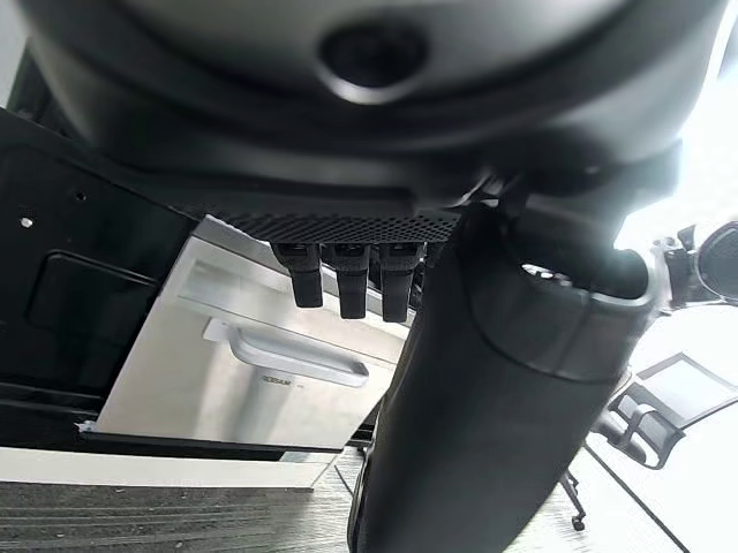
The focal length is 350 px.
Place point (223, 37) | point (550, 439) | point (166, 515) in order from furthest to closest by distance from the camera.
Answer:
point (166, 515), point (550, 439), point (223, 37)

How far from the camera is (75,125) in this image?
0.049 metres

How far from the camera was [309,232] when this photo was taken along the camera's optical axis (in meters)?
0.089

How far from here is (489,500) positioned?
7.4 cm

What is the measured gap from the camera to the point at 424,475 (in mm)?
73

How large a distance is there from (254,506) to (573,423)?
0.821m

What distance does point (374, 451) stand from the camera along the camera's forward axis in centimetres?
8.8

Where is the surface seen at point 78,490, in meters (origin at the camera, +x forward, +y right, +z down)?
(0.552, -0.497, 0.323)

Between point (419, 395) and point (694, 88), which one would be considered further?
point (419, 395)

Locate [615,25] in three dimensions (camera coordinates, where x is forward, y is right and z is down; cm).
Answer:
(4.0, 2.7, -3.1)

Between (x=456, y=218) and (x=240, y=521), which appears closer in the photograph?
(x=456, y=218)

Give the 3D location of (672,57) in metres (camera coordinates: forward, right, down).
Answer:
(0.042, 0.035, -0.029)

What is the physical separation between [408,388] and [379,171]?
45mm

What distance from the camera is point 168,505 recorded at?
2.030ft

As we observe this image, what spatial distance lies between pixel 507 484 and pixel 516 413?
0.019 meters

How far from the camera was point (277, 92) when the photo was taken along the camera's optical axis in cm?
4.7

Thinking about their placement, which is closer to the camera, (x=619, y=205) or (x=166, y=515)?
(x=619, y=205)

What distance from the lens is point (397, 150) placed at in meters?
0.053

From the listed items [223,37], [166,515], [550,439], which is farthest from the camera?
[166,515]

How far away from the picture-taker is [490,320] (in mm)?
60

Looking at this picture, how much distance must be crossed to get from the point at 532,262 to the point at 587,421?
3.3 centimetres

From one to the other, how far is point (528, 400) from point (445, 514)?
0.034 metres
